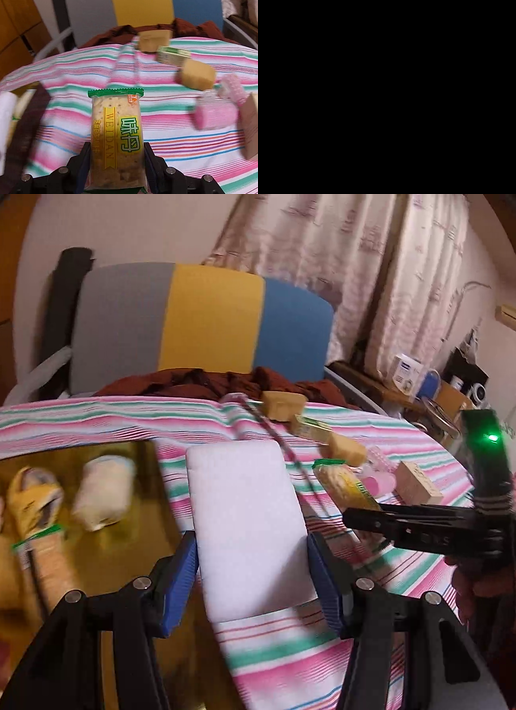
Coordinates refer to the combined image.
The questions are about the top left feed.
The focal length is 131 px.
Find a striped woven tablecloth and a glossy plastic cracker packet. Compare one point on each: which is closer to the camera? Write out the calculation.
Striped woven tablecloth: pixel (170, 153), depth ≈ 14.9 cm
Glossy plastic cracker packet: pixel (117, 142), depth ≈ 11.0 cm
Comparison: 11.0 < 14.9
Closer: glossy plastic cracker packet
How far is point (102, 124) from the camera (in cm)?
12.0
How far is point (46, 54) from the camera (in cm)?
65.7
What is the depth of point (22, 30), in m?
0.804
